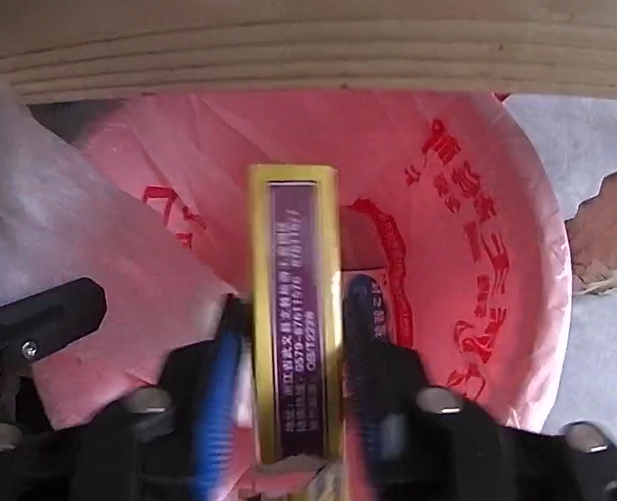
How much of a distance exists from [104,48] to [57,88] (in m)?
0.04

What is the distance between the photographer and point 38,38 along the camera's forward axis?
0.348 feet

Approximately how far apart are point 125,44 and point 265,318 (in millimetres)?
76

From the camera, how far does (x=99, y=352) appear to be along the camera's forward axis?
168mm

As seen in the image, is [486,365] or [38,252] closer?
[38,252]

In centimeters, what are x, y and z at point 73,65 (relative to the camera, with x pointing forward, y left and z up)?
(12.2, 6.8, 5.2)

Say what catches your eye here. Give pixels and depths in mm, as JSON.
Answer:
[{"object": "flat cardboard box", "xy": [298, 284], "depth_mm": 108}, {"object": "pink liner", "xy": [497, 284], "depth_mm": 237}]

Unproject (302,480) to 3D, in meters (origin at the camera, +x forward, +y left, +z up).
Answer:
(0.102, 0.001, -0.052)

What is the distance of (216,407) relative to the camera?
0.273 feet

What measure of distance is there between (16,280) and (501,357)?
7.58 inches

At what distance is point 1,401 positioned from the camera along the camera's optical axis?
83 millimetres

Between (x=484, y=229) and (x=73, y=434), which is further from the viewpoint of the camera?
(x=484, y=229)

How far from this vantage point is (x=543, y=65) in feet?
0.33

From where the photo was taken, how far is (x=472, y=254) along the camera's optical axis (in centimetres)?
27.5

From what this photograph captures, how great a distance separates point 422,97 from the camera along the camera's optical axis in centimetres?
21.8

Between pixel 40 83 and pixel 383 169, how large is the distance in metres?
0.21

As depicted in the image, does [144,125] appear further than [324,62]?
Yes

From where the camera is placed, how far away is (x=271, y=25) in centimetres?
9.7
